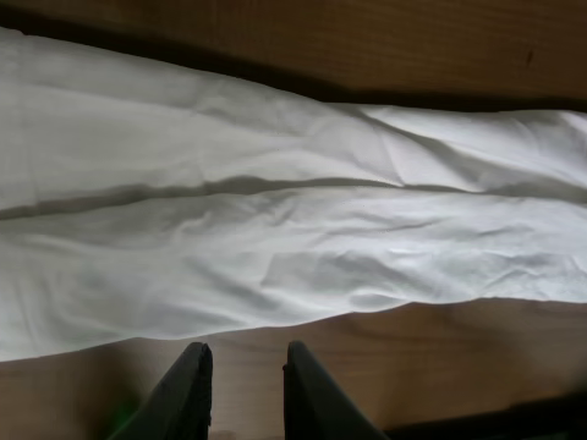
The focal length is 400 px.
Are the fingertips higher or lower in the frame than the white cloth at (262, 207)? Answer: lower
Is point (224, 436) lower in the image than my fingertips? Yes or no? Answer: yes
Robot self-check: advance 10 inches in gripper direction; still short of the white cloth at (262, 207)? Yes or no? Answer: no
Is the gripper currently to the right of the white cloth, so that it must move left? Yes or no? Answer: no
